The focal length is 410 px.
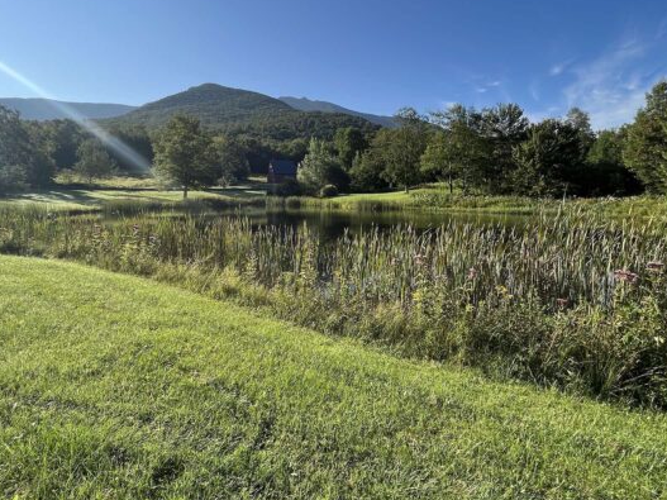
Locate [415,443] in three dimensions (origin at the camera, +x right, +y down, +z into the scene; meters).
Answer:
(0.57, 1.36, 3.21)

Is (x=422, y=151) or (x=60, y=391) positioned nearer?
(x=60, y=391)

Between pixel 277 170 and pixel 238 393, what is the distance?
73.5 meters

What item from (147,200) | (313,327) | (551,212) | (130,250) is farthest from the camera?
(147,200)

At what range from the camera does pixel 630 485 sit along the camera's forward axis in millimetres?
3067

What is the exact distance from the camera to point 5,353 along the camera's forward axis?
390 cm

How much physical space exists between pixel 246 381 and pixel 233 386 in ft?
0.45

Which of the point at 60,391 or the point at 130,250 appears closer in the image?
the point at 60,391

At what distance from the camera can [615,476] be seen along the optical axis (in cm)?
314

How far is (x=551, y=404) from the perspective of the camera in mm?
4353

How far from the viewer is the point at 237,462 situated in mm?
2775

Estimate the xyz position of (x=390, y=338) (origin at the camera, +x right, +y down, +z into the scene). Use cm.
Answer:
(80, 124, 632)

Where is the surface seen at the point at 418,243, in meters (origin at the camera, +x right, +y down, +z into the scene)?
(1.83, -0.21, 9.28)

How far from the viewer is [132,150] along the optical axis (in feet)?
235

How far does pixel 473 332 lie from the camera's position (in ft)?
19.3

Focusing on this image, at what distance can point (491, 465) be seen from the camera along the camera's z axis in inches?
121

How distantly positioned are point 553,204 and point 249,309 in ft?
22.8

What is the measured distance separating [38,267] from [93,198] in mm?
31408

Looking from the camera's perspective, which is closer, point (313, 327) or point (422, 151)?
point (313, 327)

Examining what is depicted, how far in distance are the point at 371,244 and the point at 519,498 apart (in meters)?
6.67

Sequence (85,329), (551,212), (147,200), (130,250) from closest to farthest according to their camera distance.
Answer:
(85,329), (551,212), (130,250), (147,200)

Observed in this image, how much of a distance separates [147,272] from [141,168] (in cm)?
6964

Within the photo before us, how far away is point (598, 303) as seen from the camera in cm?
588
